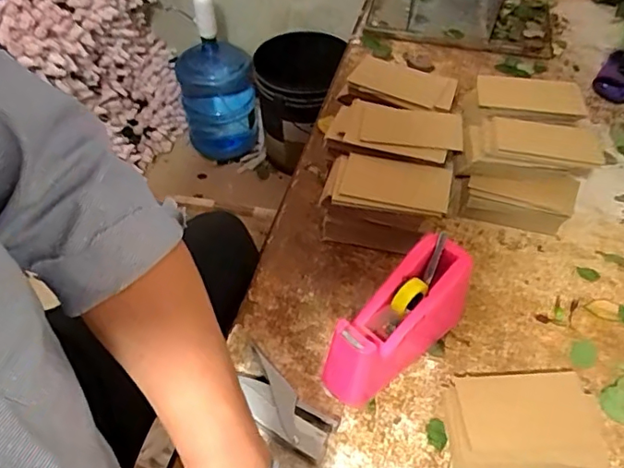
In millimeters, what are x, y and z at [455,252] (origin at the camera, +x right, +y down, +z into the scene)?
(164, 21, 618)

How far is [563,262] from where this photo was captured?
0.742 metres

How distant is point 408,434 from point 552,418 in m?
0.153

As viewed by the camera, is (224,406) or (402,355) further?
(402,355)

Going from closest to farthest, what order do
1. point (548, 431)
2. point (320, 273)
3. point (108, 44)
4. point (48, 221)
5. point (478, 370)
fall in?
point (48, 221) → point (548, 431) → point (478, 370) → point (320, 273) → point (108, 44)

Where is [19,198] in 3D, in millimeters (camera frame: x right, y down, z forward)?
(-165, -20, 305)

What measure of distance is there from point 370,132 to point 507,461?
0.497 meters

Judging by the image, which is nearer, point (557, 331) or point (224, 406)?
point (224, 406)

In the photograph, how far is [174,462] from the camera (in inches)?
22.48

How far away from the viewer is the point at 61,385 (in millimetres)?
329

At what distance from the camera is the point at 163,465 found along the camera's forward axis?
590mm

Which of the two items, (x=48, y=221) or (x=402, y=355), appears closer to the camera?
(x=48, y=221)

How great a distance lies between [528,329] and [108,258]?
53.8cm

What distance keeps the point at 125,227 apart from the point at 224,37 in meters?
1.738

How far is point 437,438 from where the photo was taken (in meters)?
0.595

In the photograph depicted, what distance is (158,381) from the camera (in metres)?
0.344

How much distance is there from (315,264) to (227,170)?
1.342 meters

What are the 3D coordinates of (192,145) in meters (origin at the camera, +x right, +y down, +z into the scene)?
(-0.447, -0.332, 2.013)

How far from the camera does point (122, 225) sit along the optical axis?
1.132 ft

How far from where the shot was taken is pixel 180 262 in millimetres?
371

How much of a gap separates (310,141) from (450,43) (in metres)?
0.381

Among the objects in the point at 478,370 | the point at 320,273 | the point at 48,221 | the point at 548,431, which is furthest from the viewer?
the point at 320,273

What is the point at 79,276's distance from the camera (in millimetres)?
339
